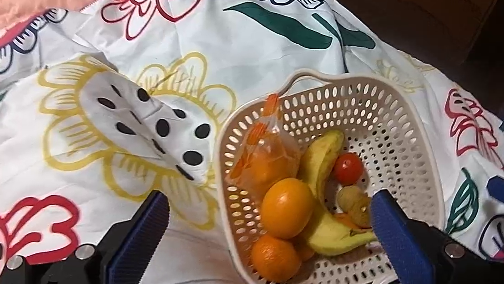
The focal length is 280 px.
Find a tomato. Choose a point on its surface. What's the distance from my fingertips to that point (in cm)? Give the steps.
Where the fingertips would meet: pixel (266, 191), depth ≈ 13.1 cm
Tomato: pixel (347, 168), depth ≈ 24.6 cm
Ahead = object depth - fingertip depth = 24.6 - 13.1 = 11.5 cm
Right of the fingertips ≈ 7.3 cm
Down from the fingertips ≈ 1.1 cm
Distance = √(ahead² + right² + down²) = √(11.5² + 7.3² + 1.1²) = 13.7 cm
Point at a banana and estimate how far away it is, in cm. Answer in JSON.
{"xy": [327, 236], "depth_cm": 19.5}
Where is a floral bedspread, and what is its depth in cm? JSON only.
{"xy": [43, 137], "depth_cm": 16.7}
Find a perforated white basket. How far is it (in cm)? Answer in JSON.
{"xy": [380, 122], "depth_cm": 25.0}
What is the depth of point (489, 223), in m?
0.19
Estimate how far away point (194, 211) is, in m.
0.20
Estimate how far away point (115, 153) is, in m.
0.18
